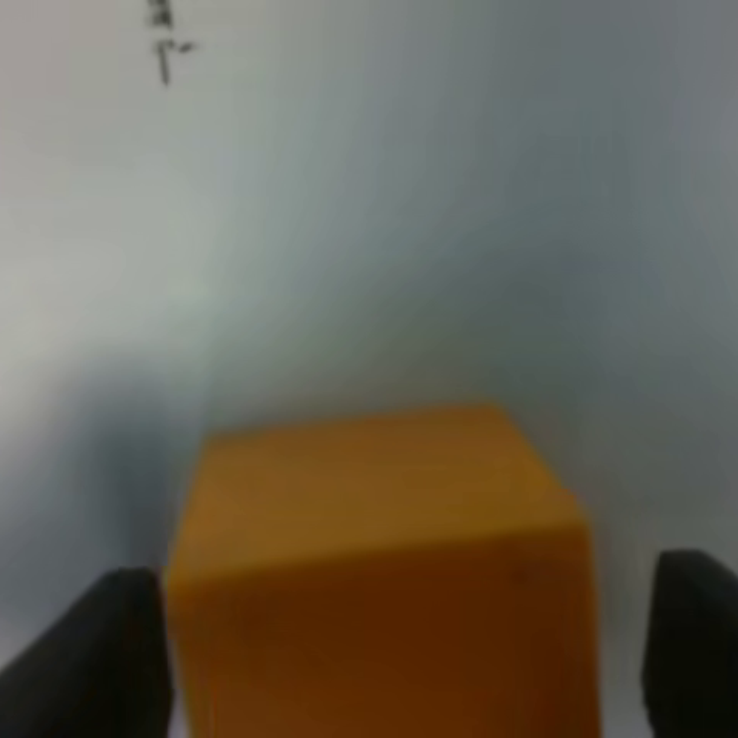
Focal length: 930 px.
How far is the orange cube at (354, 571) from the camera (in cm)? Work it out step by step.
Physical size: about 4.2 cm
Edges: (171, 571), (592, 571)
Size in pixels = 592 - 171 = 421 px
Distance = focal length * physical size / size in pixels = 930 * 4.2 / 421 = 9.3 cm
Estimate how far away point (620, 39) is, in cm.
12.1
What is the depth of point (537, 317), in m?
0.128
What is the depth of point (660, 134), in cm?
12.4
